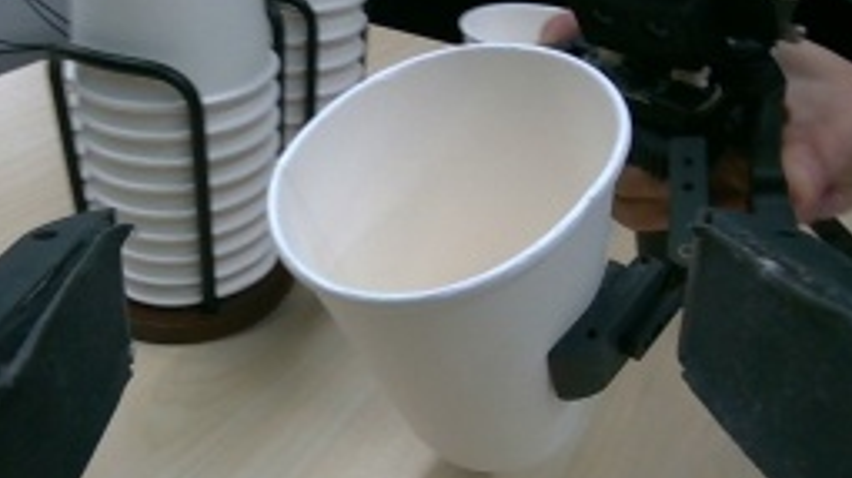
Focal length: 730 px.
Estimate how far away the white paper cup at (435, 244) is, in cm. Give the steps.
Real span ≈ 10.8 cm
Opposite edges: (405, 419), (470, 47)
Span in the image = √((470 − 405)² + (419 − 47)²) = 378 px
Depth = focal length × real span ÷ span in the image = 730 × 10.8 ÷ 378 = 20.9 cm
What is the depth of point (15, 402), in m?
0.07
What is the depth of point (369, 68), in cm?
54.4
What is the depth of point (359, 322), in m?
0.17
